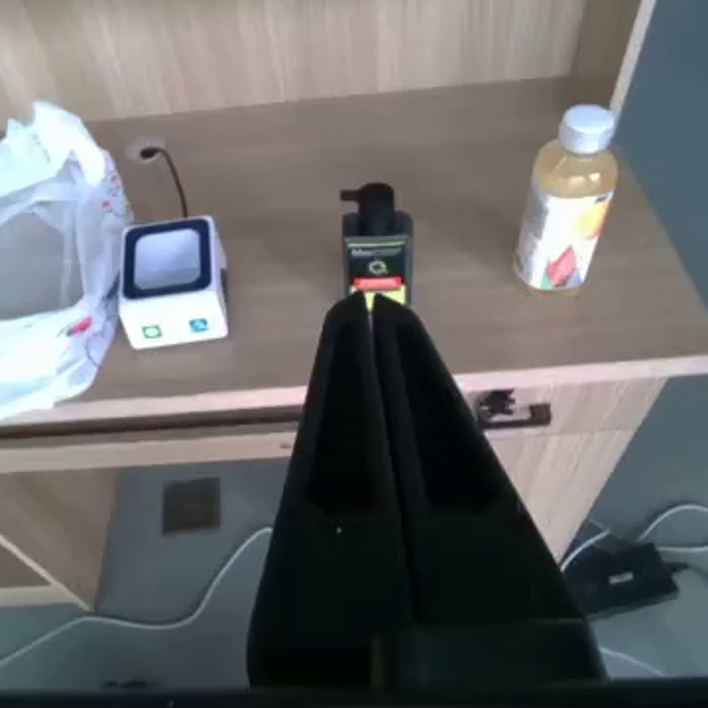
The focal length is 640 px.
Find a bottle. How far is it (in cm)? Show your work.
Location: (575, 166)
Edge pixels: (532, 189), (606, 208)
Apparent size = sqrt((606 - 532)^2 + (208 - 189)^2) = 76 px
Physical size ≈ 5.9 cm
Distance from the camera = focal length * physical size / apparent size = 640 * 5.9 / 76 = 49.7 cm
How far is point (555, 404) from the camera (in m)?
0.60
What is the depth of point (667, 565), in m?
1.12
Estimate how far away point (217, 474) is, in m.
1.25
